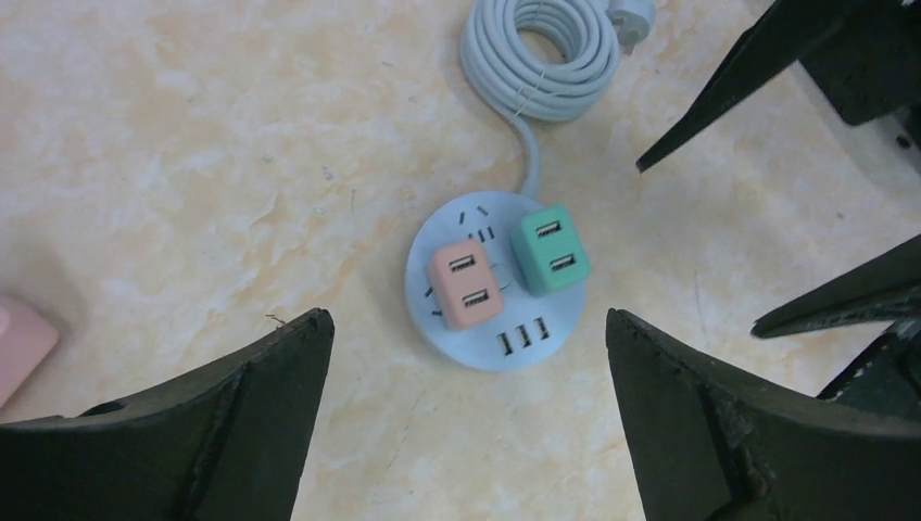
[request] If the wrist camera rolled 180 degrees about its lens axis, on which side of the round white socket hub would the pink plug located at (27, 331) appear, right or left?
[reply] right
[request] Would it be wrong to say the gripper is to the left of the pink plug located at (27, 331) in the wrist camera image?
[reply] yes
